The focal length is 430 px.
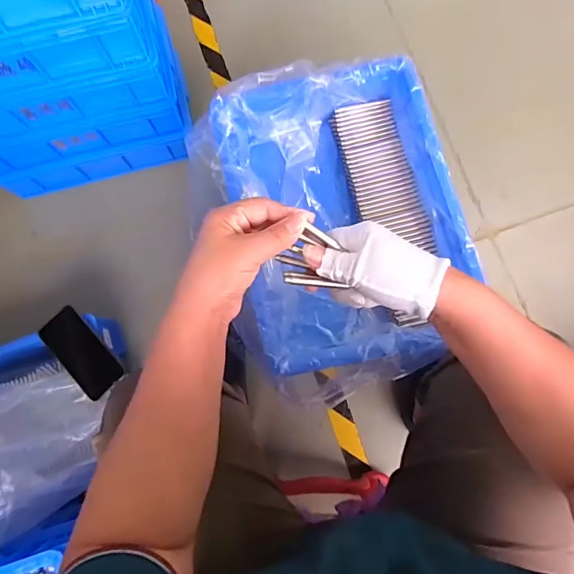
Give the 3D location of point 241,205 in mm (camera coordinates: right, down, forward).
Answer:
(-38, -68, 355)

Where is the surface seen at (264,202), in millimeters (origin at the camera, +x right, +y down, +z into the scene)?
(-19, -72, 360)

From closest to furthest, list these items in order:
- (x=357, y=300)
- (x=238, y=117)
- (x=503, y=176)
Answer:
(x=357, y=300) → (x=238, y=117) → (x=503, y=176)

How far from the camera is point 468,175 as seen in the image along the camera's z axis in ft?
2.968

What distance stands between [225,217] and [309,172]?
0.384 metres

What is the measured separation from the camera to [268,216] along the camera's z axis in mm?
362

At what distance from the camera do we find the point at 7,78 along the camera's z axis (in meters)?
0.587

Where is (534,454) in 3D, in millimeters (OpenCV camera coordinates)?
(204, 137, 364)

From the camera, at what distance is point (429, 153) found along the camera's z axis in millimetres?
603

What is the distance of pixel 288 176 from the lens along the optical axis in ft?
2.277

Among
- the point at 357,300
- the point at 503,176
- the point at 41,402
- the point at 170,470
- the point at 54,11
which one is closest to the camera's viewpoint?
the point at 170,470

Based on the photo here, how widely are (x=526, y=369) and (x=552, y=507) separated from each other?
5.88 inches

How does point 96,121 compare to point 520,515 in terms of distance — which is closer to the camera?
point 520,515

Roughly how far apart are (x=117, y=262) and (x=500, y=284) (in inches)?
32.30

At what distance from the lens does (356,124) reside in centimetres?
67.7

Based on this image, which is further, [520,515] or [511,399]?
[520,515]

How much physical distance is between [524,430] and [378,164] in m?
0.449

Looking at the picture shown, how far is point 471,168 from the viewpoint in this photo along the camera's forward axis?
897 mm

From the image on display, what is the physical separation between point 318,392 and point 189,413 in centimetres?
53.3

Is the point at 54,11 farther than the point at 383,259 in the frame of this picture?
Yes

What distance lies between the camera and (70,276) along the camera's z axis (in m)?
0.930

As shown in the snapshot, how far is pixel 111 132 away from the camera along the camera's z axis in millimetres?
779

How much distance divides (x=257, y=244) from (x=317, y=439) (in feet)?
1.953
